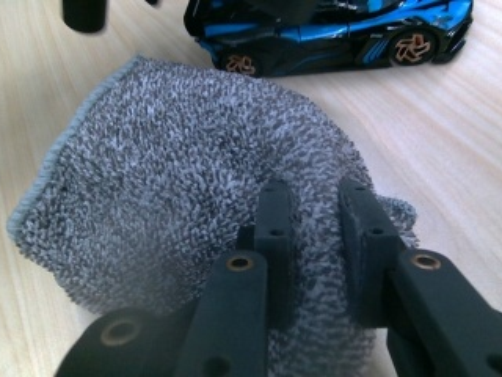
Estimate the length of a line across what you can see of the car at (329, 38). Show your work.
True size ≈ 13.9 cm
Edge pixels: (195, 38), (465, 38)
Size in the image = 465 - 195 = 270 px
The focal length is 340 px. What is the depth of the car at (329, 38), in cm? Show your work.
Depth = focal length * true size / size in the image = 340 * 13.9 / 270 = 17.5 cm
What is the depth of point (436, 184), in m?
0.143
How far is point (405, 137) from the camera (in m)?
0.158
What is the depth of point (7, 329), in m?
0.153
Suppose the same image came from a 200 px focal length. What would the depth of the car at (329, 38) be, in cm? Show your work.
Depth = focal length * true size / size in the image = 200 * 13.9 / 270 = 10.3 cm
